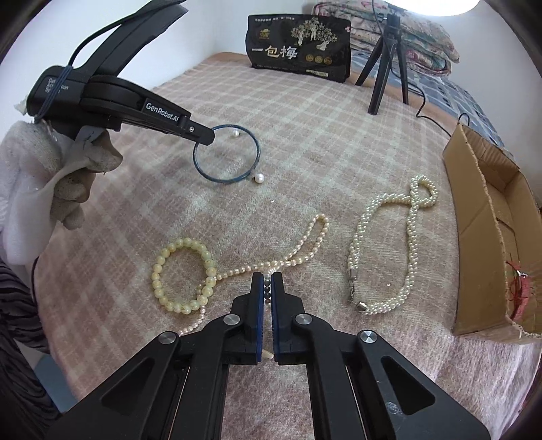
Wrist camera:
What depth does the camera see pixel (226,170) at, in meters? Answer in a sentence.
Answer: Along the camera's viewing axis, pixel (226,170) is 0.206 meters out.
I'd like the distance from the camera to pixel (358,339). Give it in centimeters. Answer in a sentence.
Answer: The distance between the lens and pixel (358,339) is 6.5 centimeters.
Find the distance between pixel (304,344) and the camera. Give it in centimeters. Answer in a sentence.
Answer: Measured from the camera, pixel (304,344) is 7.0 centimeters away.
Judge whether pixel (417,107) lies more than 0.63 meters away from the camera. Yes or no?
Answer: no
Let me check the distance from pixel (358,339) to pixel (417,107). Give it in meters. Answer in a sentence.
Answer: The Euclidean distance from pixel (358,339) to pixel (417,107) measures 0.465 meters.
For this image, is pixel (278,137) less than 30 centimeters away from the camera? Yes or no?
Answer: yes
